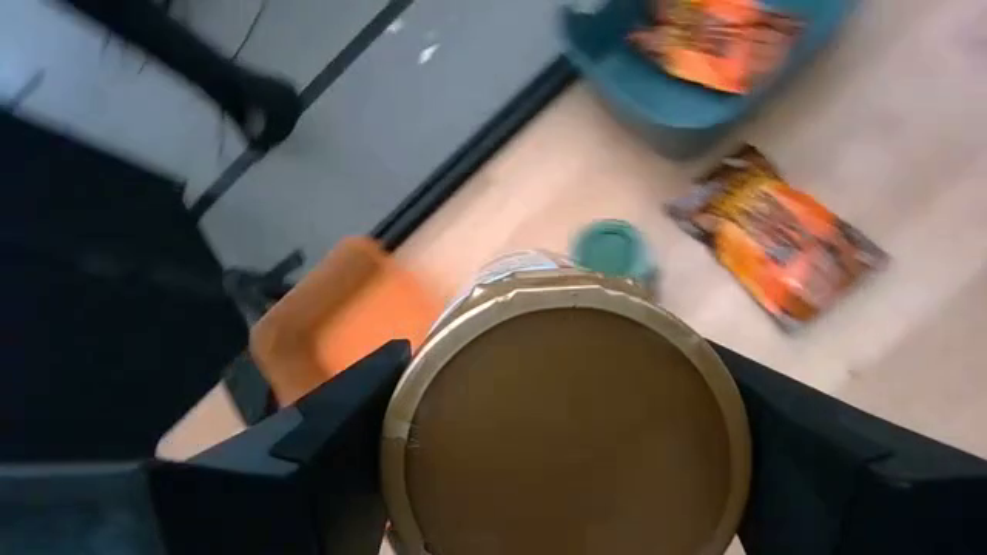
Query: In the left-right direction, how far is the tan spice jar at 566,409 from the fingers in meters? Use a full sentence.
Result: Measured sideways from the fingers, the position of the tan spice jar at 566,409 is 0.001 meters to the right.
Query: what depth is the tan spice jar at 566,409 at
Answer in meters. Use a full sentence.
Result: The distance from the camera to the tan spice jar at 566,409 is 0.078 meters.
